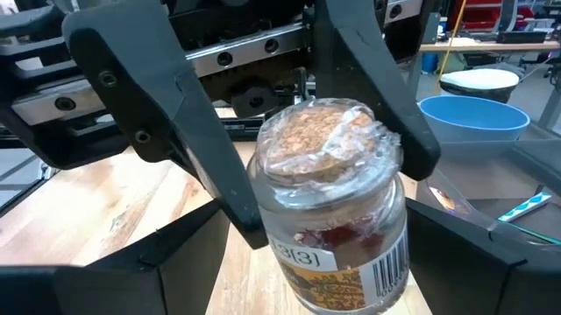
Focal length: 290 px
distance from the spot at pixel (191, 94) to the spot at pixel (169, 206) (metres):
0.322
estimated depth of the spot at pixel (191, 94) (metres):
0.081
depth reading for the spot at pixel (323, 94) (metres):
0.117
distance from camera to the spot at pixel (159, 76) (metres):
0.081
the spot at pixel (169, 206) or the spot at pixel (232, 140) nearer camera:
spot at pixel (169, 206)
measured depth of the spot at pixel (105, 180) (metres):
0.425
estimated depth of the spot at pixel (458, 156) (metres):
0.335
3D dist the spot at pixel (323, 94) to the spot at pixel (232, 140) (metres):
0.418
